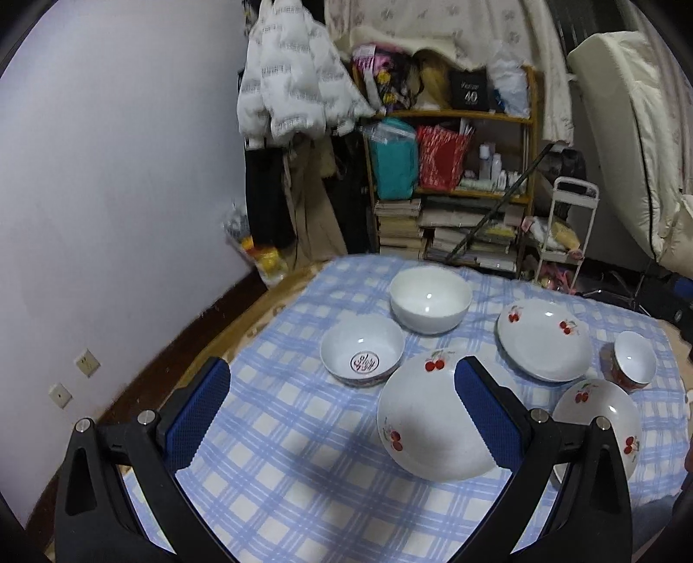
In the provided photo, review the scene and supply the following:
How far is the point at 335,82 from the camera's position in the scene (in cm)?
75.5

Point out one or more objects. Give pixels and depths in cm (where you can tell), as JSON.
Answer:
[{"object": "blue checked tablecloth", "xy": [276, 432], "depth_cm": 30.5}, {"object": "small red-patterned bowl", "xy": [633, 360]}, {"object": "red emblem", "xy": [363, 356], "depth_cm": 38.5}, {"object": "plain white bowl", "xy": [429, 299], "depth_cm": 46.0}, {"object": "wall", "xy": [108, 195]}]

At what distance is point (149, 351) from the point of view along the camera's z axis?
2.962 feet

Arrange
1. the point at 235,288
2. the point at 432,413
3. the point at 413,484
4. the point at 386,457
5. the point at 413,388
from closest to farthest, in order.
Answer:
the point at 413,484 < the point at 386,457 < the point at 432,413 < the point at 413,388 < the point at 235,288

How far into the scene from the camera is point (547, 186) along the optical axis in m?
0.686

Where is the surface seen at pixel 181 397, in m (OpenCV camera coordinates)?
(-0.054, 0.039, 0.072)

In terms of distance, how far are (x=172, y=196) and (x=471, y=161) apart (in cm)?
125.7

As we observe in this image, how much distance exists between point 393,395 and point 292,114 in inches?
28.98

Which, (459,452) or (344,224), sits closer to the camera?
(459,452)

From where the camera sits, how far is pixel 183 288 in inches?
40.20

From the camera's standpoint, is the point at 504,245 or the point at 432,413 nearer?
the point at 432,413

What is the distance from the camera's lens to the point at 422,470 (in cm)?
23.4

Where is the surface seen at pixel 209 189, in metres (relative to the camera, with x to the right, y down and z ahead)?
(-0.585, -0.408, 1.024)

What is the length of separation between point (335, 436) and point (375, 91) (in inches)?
41.83

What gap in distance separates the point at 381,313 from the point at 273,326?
0.202 meters

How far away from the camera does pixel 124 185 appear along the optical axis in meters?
0.700

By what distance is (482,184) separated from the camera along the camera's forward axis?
36.08 inches

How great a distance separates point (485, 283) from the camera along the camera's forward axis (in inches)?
19.38
